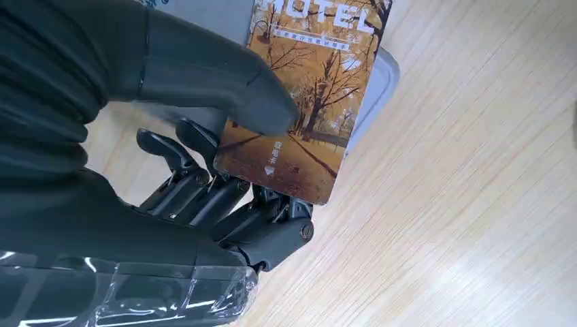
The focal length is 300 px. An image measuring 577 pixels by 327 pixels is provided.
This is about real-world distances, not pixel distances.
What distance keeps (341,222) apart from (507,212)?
5.38 inches

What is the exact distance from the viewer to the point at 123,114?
15.7cm

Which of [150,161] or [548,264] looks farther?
[548,264]

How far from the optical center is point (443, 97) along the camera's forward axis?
0.18 metres

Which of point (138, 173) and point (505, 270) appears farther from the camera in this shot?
point (505, 270)

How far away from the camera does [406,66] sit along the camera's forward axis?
17.1 cm

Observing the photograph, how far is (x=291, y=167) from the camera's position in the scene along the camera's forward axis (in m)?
0.13

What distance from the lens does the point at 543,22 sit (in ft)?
0.56

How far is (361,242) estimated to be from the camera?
225 millimetres

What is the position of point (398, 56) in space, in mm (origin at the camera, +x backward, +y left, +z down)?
(-168, -63, -63)

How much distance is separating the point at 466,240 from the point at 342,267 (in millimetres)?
105

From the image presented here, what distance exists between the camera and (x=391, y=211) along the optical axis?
0.707 feet

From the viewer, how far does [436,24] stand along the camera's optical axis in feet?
0.53

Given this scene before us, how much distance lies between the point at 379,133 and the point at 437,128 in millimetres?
40

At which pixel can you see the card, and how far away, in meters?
[307,101], 0.124 meters

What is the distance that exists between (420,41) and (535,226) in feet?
0.64

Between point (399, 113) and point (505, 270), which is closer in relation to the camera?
point (399, 113)

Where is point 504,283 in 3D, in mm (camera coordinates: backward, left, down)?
(-271, -201, 110)
